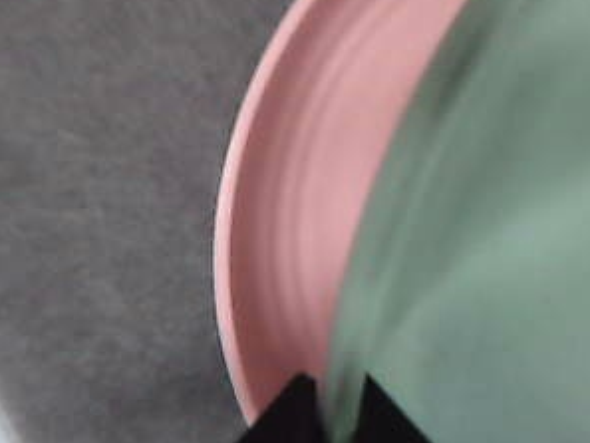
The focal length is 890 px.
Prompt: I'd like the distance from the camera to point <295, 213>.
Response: I'd estimate 8.5 in.

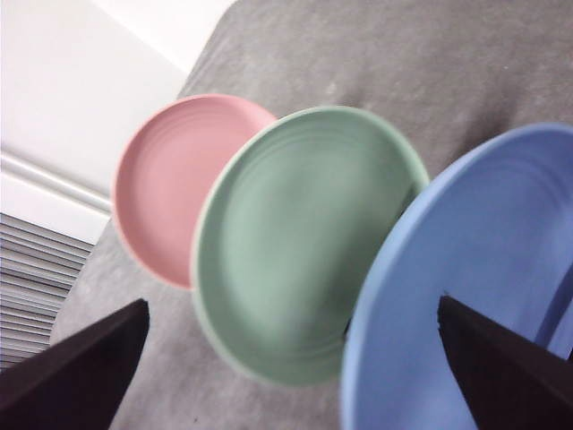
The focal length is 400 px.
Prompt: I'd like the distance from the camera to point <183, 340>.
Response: I'd estimate 20.6 in.

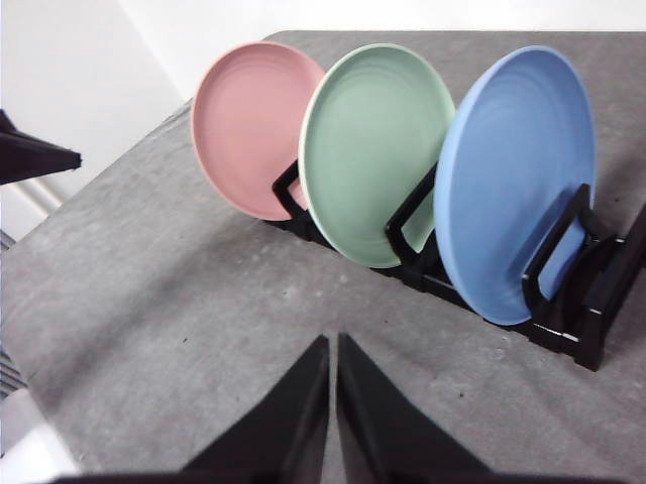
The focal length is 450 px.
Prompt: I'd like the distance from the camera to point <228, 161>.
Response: I'd estimate 20.3 in.

